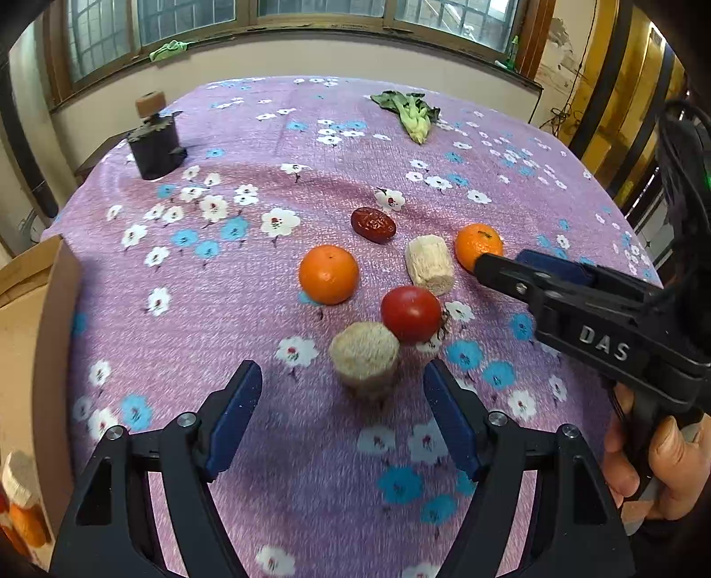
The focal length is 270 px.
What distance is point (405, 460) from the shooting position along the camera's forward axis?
0.113 m

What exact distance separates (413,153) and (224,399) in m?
0.290

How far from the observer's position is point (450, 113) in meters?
0.386

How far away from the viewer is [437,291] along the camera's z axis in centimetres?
15.4

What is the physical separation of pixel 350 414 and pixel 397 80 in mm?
1265

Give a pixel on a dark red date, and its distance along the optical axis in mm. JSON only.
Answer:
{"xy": [373, 223], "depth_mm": 177}

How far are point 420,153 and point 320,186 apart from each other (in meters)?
0.143

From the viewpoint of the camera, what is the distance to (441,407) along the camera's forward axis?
9.1 centimetres

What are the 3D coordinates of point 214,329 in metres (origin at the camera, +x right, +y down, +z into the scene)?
(-0.072, 0.021, 0.143)

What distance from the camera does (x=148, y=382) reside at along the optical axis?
0.120 m

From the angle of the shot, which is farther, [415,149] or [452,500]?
[415,149]

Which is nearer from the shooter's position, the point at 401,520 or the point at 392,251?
the point at 401,520

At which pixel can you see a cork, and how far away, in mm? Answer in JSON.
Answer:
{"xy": [150, 104], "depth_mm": 173}

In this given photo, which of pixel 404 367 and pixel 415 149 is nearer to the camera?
pixel 404 367

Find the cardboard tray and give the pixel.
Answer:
(53, 356)

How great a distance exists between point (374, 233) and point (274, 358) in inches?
3.99

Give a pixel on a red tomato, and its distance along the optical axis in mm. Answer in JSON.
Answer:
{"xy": [411, 314], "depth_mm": 133}

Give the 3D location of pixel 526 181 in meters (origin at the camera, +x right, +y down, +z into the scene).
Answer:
(0.243, -0.146, 0.279)

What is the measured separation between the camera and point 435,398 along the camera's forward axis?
0.098 metres

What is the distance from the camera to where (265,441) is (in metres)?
0.113

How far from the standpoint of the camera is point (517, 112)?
0.917 m
